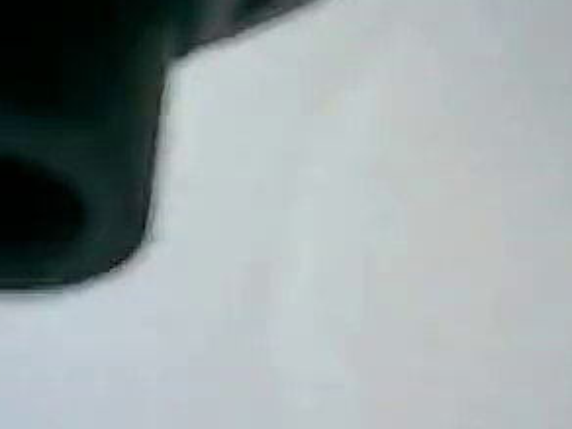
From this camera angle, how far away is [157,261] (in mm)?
212

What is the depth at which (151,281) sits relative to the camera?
21.4 centimetres

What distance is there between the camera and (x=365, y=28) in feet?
0.616

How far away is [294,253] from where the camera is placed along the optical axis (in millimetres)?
205
